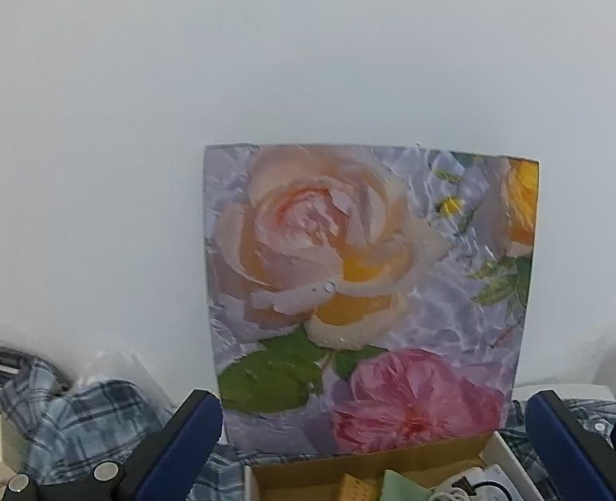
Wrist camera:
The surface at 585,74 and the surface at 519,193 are 17cm apart.
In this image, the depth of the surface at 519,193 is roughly 28cm.
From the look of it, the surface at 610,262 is 34cm from the camera.
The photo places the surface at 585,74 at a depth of 27cm.
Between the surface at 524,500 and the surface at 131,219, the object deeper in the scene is the surface at 131,219.
